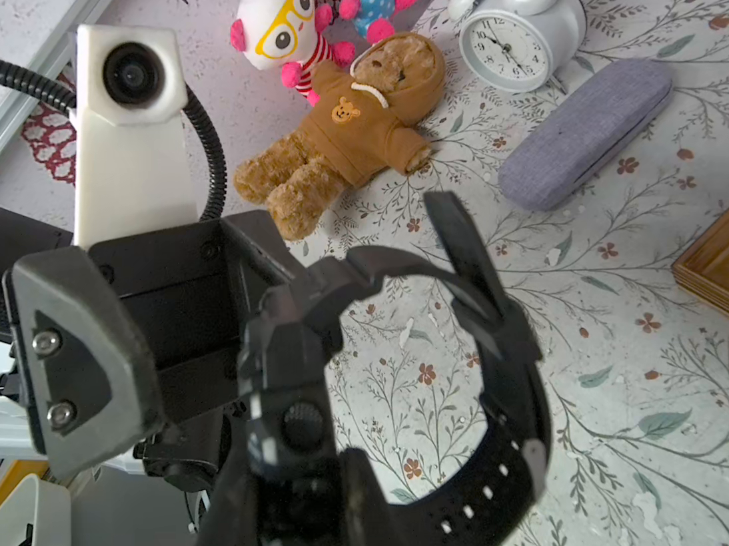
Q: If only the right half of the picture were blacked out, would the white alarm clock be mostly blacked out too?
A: yes
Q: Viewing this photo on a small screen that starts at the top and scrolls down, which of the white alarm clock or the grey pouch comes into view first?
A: the white alarm clock
